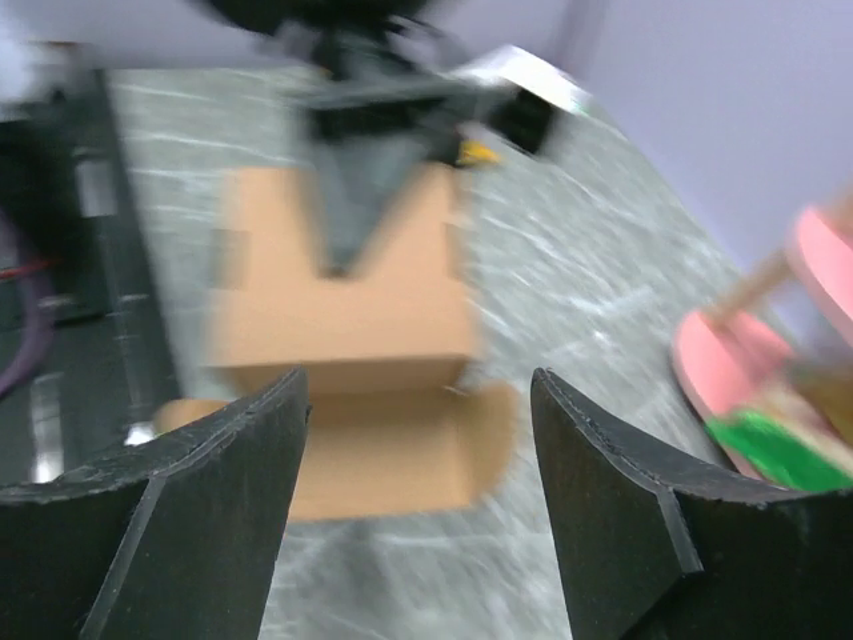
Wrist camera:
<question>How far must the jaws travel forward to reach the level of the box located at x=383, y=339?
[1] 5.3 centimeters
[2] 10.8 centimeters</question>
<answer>[1] 5.3 centimeters</answer>
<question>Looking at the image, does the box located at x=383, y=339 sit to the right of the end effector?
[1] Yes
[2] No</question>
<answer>[2] No</answer>
